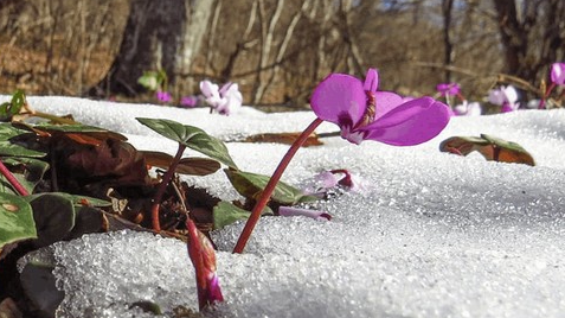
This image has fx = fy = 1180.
Hey, how wide's the flower petal at (410, 122)? Roughly is fine. Answer: 0.01 meters.
Determine the length of the red flower stem at (273, 185). Roughly is fine. Answer: 0.04 meters.
How long is the flower petal at (410, 122) physically? Roughly is fine. Answer: 0.02 meters.
How far off is the flower petal at (410, 122) from whoever took this picture? Roughly is fine. Answer: 0.28 meters.
